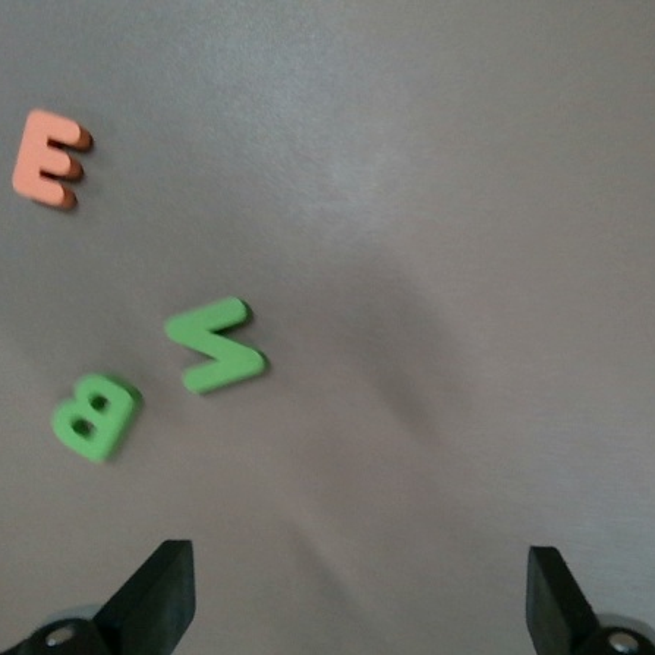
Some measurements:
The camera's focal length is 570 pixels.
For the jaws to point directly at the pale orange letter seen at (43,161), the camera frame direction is up.
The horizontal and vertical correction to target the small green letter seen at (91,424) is 4.4 inches left and 1.2 inches up.
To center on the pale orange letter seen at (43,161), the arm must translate left.
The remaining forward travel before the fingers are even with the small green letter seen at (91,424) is 2.5 inches.
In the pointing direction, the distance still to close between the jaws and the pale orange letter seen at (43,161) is 2.3 inches.
